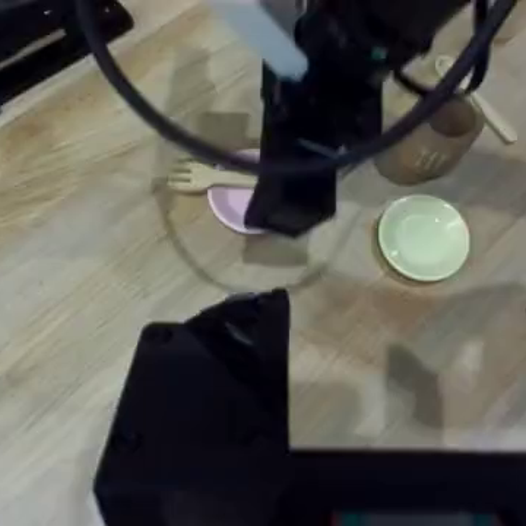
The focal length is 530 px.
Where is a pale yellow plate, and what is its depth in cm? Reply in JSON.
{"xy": [422, 234], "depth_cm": 46.6}
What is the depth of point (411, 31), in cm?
26.5
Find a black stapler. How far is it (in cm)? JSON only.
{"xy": [5, 51], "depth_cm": 44.2}
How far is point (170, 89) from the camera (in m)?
0.492
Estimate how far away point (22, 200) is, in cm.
44.7
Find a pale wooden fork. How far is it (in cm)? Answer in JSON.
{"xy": [193, 177], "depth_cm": 45.9}
